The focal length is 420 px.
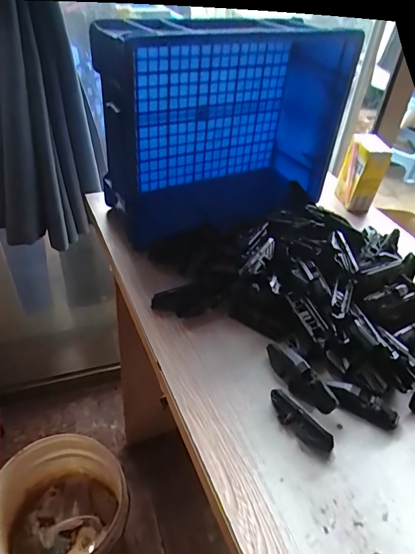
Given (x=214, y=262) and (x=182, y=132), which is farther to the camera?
(x=182, y=132)

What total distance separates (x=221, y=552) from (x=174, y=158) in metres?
0.889

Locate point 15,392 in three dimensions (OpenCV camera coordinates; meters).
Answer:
(-0.554, 0.332, 1.215)

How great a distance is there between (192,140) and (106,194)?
16.6 cm

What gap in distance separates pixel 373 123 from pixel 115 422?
1.097 meters

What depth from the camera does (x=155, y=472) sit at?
3.554 feet

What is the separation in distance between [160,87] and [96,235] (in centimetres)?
62.7

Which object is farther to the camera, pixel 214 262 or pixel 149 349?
pixel 214 262

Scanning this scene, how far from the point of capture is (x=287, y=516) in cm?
34.6

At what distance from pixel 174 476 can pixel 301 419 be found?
0.777m

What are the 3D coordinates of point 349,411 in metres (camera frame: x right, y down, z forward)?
(0.142, 0.135, 0.422)

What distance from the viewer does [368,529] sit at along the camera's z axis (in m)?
0.343

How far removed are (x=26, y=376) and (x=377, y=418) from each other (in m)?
1.252

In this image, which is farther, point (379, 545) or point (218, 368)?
point (218, 368)

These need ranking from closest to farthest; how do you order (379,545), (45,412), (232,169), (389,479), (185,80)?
(379,545) → (389,479) → (185,80) → (232,169) → (45,412)

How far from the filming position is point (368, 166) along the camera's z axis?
0.670 metres

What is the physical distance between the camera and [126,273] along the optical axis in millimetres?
550

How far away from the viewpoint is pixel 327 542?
0.334m

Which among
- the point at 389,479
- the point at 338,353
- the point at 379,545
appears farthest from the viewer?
the point at 338,353

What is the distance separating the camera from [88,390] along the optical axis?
1.309 m

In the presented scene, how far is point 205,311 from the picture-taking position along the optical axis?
0.510m

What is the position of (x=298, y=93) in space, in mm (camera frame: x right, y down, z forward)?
(152, -306, 706)

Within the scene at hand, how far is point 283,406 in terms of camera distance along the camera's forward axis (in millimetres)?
407
